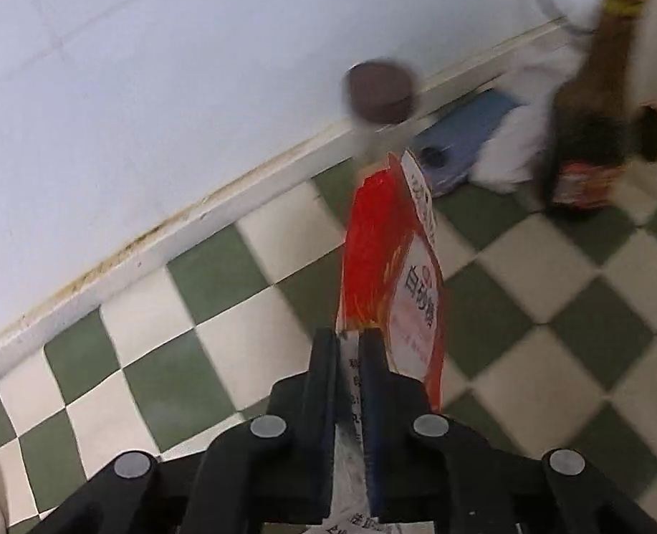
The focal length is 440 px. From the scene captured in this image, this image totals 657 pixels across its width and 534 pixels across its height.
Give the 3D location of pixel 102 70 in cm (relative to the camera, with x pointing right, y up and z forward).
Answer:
(-17.0, 14.1, 27.2)

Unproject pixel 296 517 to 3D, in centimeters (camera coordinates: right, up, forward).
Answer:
(-0.6, -4.3, 6.6)

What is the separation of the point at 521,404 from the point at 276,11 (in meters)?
0.359

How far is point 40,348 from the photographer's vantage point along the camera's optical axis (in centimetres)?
35.2

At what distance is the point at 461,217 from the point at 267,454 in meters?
0.327

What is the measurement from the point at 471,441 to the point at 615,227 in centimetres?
34.8

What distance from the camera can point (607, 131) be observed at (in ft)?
0.855

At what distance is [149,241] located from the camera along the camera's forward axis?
1.229 feet

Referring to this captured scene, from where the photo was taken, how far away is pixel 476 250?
346 mm

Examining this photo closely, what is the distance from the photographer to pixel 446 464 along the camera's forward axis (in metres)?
0.066

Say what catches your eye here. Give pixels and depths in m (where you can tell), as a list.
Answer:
- crumpled red-and-white plastic sugar bag (398, 269)
- red label (589, 185): 0.299 m
- brown lid (380, 93)
- round dark knob (651, 133): 0.296 m

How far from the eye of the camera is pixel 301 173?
407mm

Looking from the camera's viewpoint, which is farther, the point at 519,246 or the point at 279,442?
the point at 519,246

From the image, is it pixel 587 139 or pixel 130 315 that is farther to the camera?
pixel 130 315

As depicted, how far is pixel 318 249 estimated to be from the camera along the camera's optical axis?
37.1 centimetres

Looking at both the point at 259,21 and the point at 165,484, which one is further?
the point at 259,21

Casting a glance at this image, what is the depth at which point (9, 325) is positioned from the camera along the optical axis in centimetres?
36.4

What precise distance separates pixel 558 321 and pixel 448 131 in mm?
207
